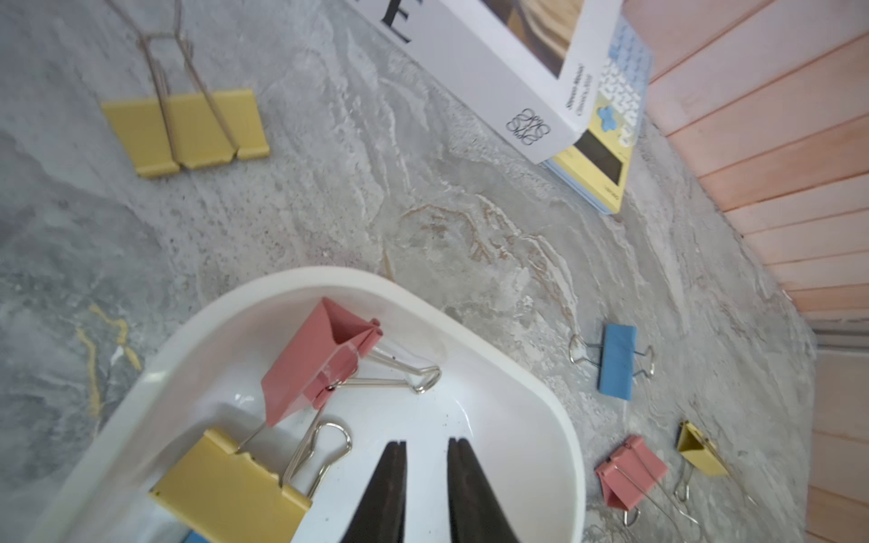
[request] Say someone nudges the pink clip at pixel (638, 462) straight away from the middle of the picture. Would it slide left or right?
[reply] right
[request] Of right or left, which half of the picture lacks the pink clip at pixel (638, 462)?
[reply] left
